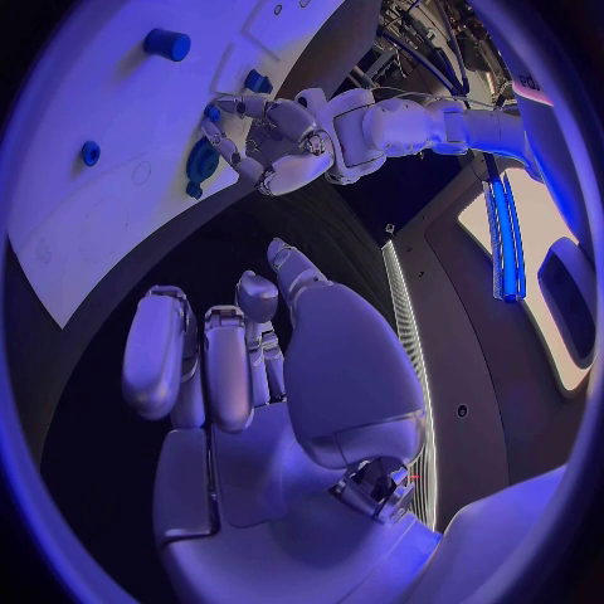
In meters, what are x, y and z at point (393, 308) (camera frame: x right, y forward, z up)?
(1.299, 2.106, -0.087)

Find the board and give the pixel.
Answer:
(89, 240)

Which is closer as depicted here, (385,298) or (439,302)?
(439,302)

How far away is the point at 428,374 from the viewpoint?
4.353ft

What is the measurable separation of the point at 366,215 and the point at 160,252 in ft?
9.629

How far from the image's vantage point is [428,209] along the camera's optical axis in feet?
6.935

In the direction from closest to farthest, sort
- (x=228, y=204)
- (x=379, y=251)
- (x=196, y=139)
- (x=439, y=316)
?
(x=196, y=139) → (x=228, y=204) → (x=439, y=316) → (x=379, y=251)

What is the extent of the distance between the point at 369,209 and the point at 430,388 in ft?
7.456

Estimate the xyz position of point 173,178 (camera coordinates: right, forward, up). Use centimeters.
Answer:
(-16.6, 16.6, 13.1)

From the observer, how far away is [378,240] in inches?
111.14

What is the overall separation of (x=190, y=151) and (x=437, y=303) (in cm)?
220.0

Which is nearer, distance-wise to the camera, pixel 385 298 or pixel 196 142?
pixel 196 142

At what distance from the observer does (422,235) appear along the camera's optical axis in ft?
6.839

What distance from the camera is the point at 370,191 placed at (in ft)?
7.674

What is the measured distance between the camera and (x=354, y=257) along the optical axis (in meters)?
1.771

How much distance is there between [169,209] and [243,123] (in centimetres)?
17.1

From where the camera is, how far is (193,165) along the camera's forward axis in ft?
0.581

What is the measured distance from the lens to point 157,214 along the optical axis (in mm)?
178
